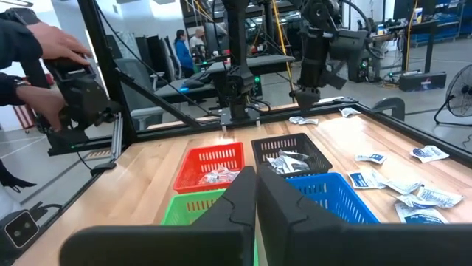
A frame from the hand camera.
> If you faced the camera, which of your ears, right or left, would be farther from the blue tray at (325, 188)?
right
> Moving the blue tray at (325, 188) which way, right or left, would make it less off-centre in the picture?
left
